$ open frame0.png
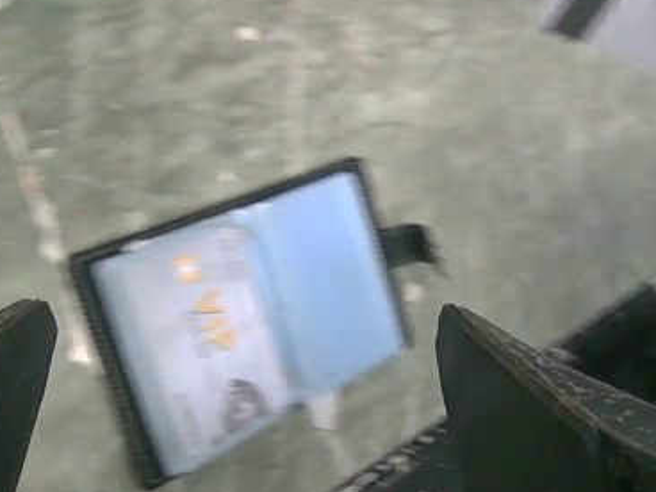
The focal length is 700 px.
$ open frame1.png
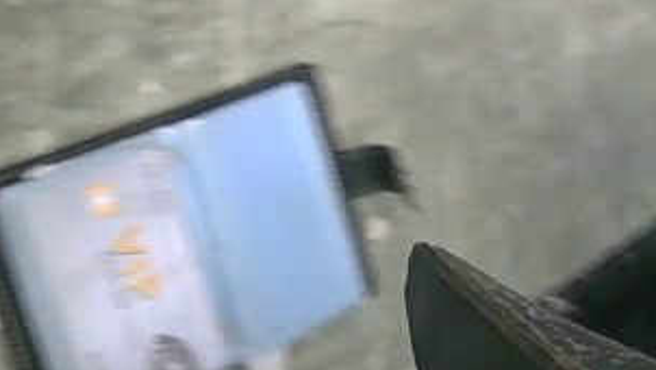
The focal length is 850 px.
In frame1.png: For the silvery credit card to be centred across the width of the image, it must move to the right.
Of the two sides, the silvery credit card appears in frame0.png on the left.
